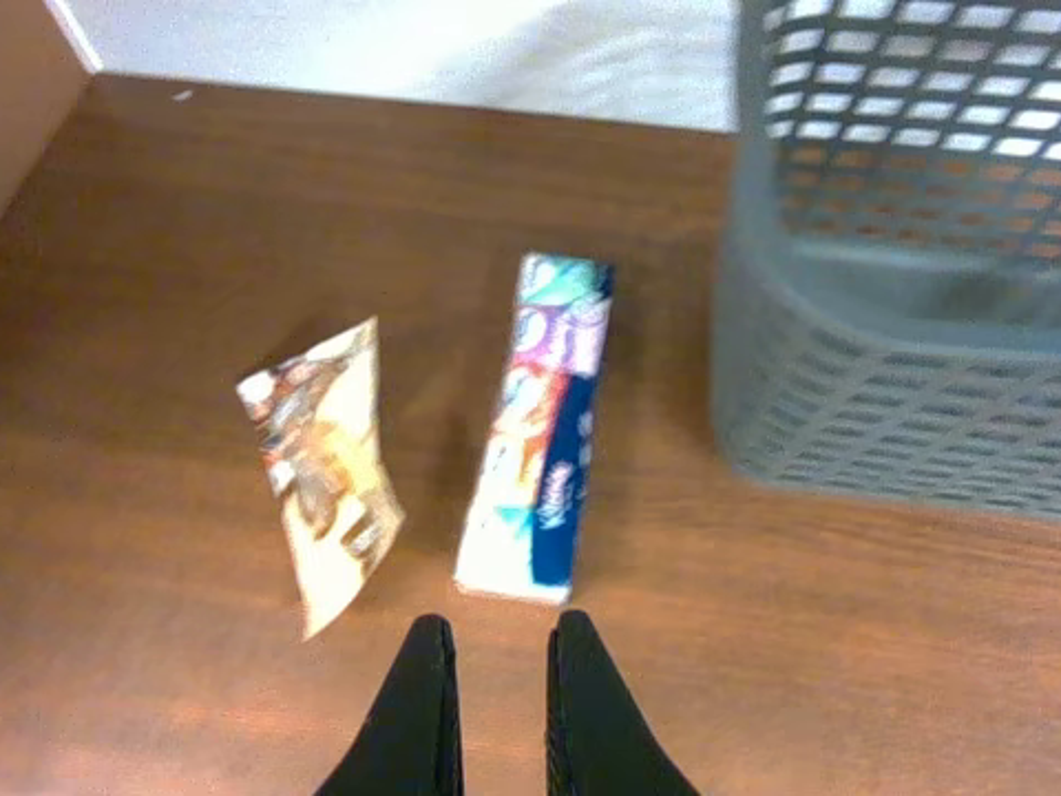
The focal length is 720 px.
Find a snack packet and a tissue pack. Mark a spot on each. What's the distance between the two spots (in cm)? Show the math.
Snack packet: pixel (328, 463), depth ~ 49.6 cm
Tissue pack: pixel (542, 432), depth ~ 50.3 cm
Gap in the image plane ~ 15.0 cm
Depth gap = 50.3 - 49.6 = 0.7 cm
Total distance = sqrt(gap in the image plane**2 + depth gap**2) = sqrt(15.0**2 + 0.7**2) = 15.0 cm
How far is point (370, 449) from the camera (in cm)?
50.9
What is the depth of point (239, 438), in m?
0.564
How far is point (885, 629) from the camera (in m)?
0.498
